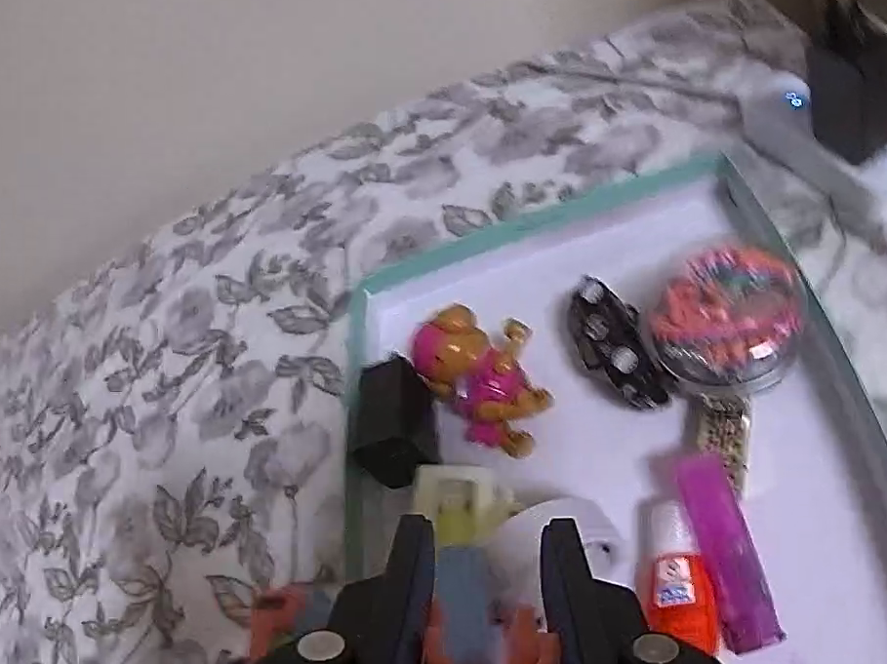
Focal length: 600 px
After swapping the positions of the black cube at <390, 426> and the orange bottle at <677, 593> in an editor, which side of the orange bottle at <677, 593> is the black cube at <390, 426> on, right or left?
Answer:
Right.
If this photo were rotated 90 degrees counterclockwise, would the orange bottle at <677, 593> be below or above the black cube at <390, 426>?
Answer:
Above.
